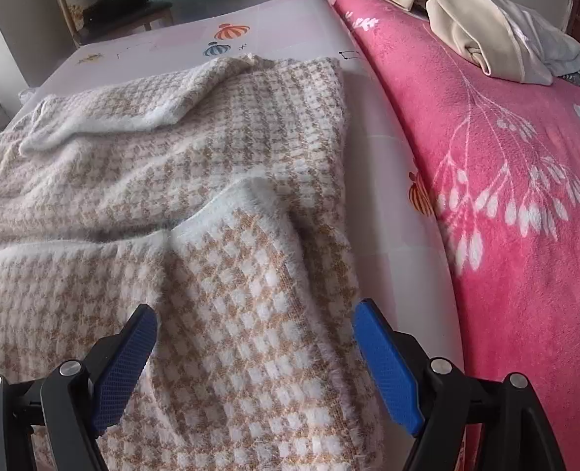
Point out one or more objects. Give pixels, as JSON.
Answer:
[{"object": "pink blanket", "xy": [527, 208]}]

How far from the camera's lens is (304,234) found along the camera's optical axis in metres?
0.172

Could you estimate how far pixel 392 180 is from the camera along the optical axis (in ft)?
0.687

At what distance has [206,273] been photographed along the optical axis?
16.5cm

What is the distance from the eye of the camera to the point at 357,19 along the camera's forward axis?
38.5 cm

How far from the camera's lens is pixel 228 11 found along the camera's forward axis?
4.460 feet

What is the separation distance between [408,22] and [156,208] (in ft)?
1.391

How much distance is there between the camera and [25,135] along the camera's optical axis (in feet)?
0.868

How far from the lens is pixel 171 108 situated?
20.9 cm

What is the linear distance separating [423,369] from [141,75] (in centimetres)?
47.0

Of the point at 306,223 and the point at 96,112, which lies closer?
the point at 306,223

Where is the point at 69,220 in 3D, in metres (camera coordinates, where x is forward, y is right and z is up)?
(0.175, -0.156, 0.010)

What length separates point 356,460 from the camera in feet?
0.337

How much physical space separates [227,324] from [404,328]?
99 mm

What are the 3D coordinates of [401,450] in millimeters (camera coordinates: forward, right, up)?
(124, 63, -113)

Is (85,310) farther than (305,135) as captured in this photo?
No

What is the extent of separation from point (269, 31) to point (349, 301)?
42.1cm

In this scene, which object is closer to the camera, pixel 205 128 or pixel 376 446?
pixel 376 446
